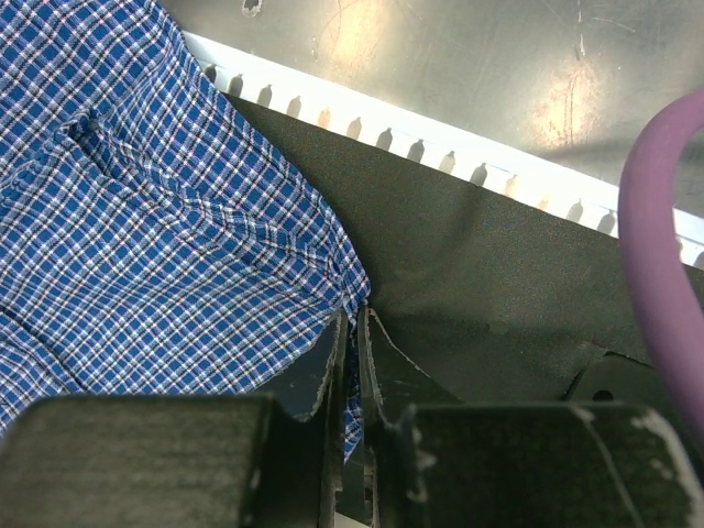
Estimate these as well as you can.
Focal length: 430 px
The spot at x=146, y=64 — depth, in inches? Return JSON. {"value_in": 5.8}
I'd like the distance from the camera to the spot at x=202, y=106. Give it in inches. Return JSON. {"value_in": 5.5}
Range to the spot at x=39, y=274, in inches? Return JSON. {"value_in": 6.6}
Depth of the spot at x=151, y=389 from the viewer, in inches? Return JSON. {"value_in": 6.6}
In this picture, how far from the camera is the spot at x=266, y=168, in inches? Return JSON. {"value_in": 5.7}
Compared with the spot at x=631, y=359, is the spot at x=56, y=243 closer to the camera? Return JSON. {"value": false}
